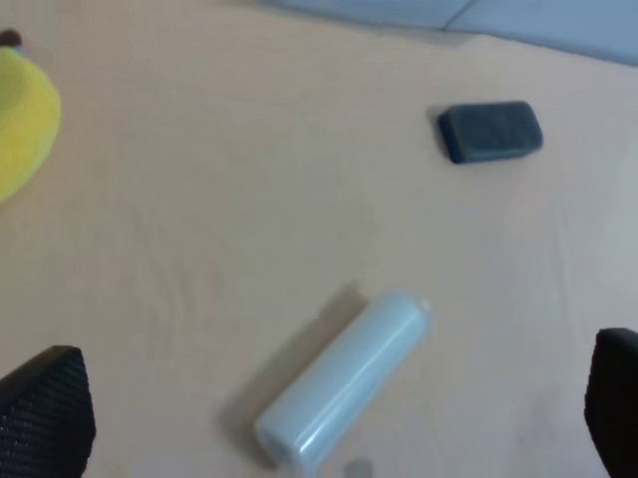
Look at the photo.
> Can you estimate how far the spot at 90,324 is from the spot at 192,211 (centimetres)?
Roughly 10 centimeters
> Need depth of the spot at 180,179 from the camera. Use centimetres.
Roughly 43 centimeters
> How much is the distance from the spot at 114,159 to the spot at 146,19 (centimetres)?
Roughly 12 centimeters
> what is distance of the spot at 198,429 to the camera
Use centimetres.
Roughly 39 centimeters
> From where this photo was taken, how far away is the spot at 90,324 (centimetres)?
Roughly 38 centimeters
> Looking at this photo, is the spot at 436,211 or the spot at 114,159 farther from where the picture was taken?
The spot at 436,211
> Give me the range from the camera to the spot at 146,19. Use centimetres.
Roughly 46 centimeters
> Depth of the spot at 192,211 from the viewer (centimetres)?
Roughly 43 centimeters
